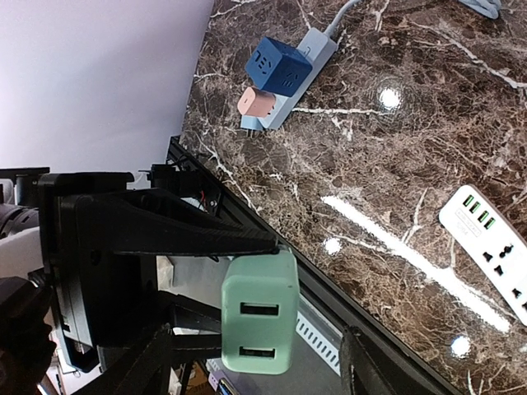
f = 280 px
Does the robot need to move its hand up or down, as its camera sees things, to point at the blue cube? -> Up.
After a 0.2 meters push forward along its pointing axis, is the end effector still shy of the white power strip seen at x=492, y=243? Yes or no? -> No.
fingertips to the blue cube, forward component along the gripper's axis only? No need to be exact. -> 0.31 meters.
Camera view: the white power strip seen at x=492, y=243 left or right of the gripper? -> Right.
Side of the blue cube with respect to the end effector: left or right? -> Right.
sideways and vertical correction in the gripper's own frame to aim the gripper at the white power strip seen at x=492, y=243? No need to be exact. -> 0.22 meters right and 0.04 meters down.
